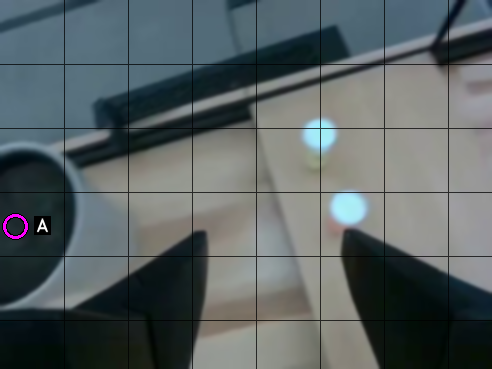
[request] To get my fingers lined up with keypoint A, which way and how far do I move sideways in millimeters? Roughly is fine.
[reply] Probably 196 mm left.
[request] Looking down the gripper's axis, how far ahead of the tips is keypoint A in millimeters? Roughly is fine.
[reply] Approx. 144 mm.
